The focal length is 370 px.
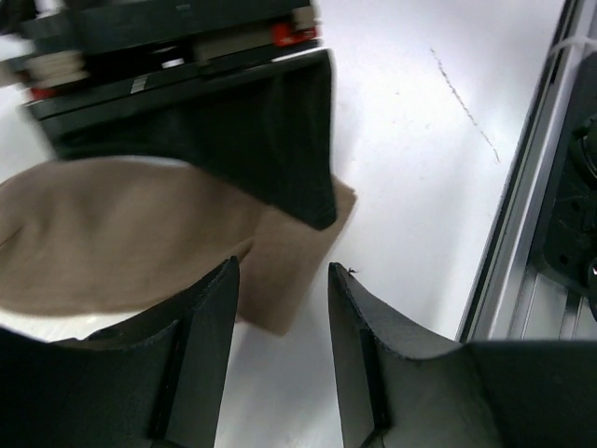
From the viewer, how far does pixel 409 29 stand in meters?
0.277

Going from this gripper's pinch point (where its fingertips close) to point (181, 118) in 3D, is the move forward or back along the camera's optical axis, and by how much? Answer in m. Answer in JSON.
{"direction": "back", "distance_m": 0.031}

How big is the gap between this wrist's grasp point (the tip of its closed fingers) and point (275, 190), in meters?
0.033

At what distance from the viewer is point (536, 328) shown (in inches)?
8.19

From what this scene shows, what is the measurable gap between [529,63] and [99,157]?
1.050 feet

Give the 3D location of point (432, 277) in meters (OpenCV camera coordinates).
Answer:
(0.078, 0.030, 0.211)

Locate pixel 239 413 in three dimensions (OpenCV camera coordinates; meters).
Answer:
(-0.028, 0.089, 0.173)

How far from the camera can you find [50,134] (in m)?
0.097

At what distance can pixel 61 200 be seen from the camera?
0.631 feet

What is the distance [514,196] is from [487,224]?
0.104 ft

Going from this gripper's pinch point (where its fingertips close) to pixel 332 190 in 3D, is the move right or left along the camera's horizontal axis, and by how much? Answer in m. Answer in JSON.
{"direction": "right", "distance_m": 0.022}

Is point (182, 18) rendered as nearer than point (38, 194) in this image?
Yes

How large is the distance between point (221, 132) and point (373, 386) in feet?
0.333

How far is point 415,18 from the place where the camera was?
11.10 inches

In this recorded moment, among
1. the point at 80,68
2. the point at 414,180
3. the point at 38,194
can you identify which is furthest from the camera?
the point at 414,180

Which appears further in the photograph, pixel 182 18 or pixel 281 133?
pixel 281 133

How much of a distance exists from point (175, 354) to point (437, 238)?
18.4 centimetres

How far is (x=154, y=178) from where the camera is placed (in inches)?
7.99

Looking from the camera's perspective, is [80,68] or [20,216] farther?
[20,216]

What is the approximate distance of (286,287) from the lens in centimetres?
19.0

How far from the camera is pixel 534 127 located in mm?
264

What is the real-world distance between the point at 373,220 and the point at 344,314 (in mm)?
126

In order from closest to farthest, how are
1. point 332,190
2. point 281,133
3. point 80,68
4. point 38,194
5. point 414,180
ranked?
point 80,68
point 281,133
point 332,190
point 38,194
point 414,180

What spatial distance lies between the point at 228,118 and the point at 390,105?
154mm

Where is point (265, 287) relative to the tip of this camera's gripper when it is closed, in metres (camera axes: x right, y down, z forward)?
(-0.010, 0.014, 0.039)

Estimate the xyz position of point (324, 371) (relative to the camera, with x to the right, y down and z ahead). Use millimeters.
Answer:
(14, 73, 185)

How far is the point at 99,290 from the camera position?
0.181 metres
